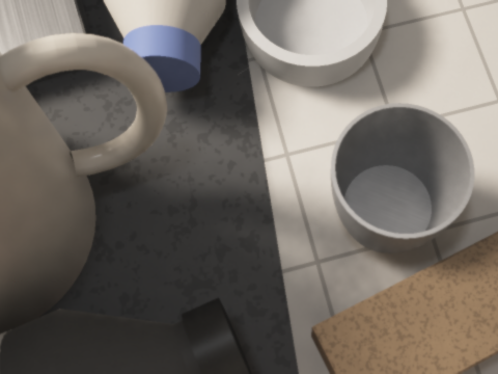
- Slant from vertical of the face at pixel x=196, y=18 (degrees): 26
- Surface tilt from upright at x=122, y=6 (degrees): 38
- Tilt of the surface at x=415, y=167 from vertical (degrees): 13
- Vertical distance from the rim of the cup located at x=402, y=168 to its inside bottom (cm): 4
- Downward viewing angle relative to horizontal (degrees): 71
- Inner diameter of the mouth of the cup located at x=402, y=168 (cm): 5
